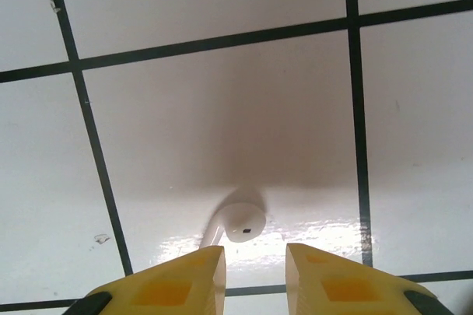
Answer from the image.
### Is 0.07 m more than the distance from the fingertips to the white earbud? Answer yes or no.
yes

